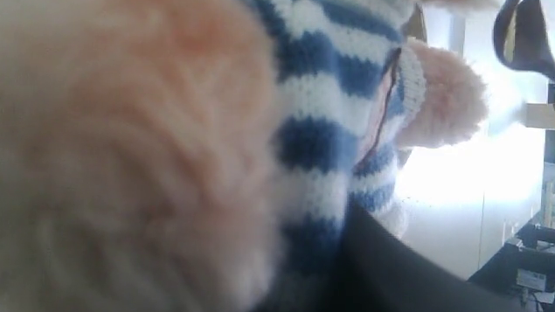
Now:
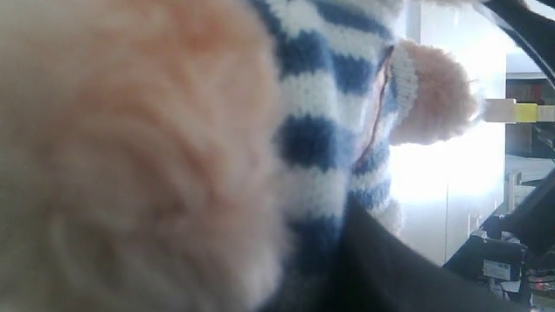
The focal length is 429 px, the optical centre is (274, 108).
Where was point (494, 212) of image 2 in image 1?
[530, 221]
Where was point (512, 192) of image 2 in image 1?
[549, 201]
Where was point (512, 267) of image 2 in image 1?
[548, 278]
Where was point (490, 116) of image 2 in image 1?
[530, 121]
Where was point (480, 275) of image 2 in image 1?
[513, 284]
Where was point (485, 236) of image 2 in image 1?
[520, 245]
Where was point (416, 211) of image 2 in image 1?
[450, 216]
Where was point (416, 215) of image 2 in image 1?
[450, 220]
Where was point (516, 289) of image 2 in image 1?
[551, 301]
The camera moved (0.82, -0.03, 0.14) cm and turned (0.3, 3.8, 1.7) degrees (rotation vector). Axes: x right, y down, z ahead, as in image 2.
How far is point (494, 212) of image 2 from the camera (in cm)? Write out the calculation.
Match in image 1: (530, 221)
Lens distortion: small
With the camera's turn undone = (530, 221) rotated by (-0.3, -3.8, -1.7) degrees = (496, 212)
Parallax in x = 496 - 494 = 2 px, too small to triangulate
Depth by eye ~ 157.5 cm
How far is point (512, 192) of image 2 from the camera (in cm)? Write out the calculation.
Match in image 1: (549, 201)
Lens distortion: small
With the camera's turn undone = (549, 201) rotated by (-0.3, -3.8, -1.7) degrees = (513, 192)
Parallax in x = 513 - 512 = 1 px, too small to triangulate
Depth by eye ~ 305.0 cm
